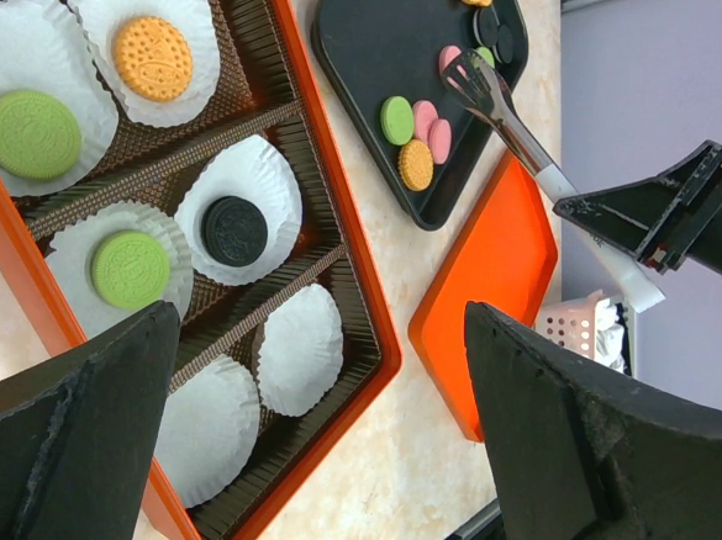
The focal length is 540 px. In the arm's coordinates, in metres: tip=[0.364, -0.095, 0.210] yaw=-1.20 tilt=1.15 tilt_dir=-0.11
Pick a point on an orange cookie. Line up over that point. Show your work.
Orange cookie: pixel (151, 49)
Spot straight below the gripper: (65, 298)
Error right in the image: about 0.037 m
Error up in the image: about 0.142 m
Image right, in the arm's axes = (cos(yaw), sin(yaw)) = (cos(-1.20), sin(-1.20)) = (0.362, -0.932)
Image up, in the arm's axes = (-sin(yaw), cos(yaw)) = (0.932, 0.362)
Move = error right * image right + error up * image up = 0.037 * (0.362, -0.932) + 0.142 * (0.932, 0.362) = (0.146, 0.017) m
Target = tip + move = (0.364, -0.095) + (0.146, 0.017) = (0.510, -0.078) m
Distance to move = sqrt(0.146^2 + 0.017^2) = 0.147 m
Lined up before moving (within 0.02 m)? 0.147 >= 0.02, so no
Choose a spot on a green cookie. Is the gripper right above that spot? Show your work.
Green cookie: pixel (31, 130)
Spot straight below the gripper: (65, 298)
Error right in the image: about -0.023 m
Error up in the image: about 0.083 m
Image right, in the arm's axes = (cos(yaw), sin(yaw)) = (cos(-1.20), sin(-1.20)) = (0.362, -0.932)
Image up, in the arm's axes = (-sin(yaw), cos(yaw)) = (0.932, 0.362)
Move = error right * image right + error up * image up = -0.023 * (0.362, -0.932) + 0.083 * (0.932, 0.362) = (0.069, 0.051) m
Target = tip + move = (0.364, -0.095) + (0.069, 0.051) = (0.433, -0.044) m
Distance to move = sqrt(0.069^2 + 0.051^2) = 0.086 m
Lined up (within 0.02 m)? 0.086 >= 0.02, so no
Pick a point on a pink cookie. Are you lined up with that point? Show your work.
Pink cookie: pixel (423, 111)
Spot straight below the gripper: (65, 298)
Error right in the image: about 0.330 m
Error up in the image: about 0.176 m
Image right, in the arm's axes = (cos(yaw), sin(yaw)) = (cos(-1.20), sin(-1.20)) = (0.362, -0.932)
Image up, in the arm's axes = (-sin(yaw), cos(yaw)) = (0.932, 0.362)
Move = error right * image right + error up * image up = 0.330 * (0.362, -0.932) + 0.176 * (0.932, 0.362) = (0.283, -0.244) m
Target = tip + move = (0.364, -0.095) + (0.283, -0.244) = (0.647, -0.339) m
Distance to move = sqrt(0.283^2 + (-0.244)^2) = 0.374 m
Lined up (within 0.02 m)? 0.374 >= 0.02, so no
